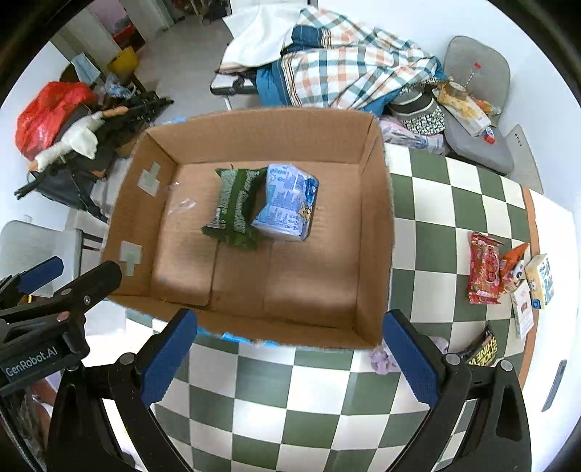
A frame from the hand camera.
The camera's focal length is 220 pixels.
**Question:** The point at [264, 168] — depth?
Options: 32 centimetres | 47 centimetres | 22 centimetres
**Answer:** 32 centimetres

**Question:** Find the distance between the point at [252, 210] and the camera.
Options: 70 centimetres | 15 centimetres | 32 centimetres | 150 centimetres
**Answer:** 32 centimetres

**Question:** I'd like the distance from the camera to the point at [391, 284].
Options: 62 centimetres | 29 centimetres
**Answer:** 29 centimetres

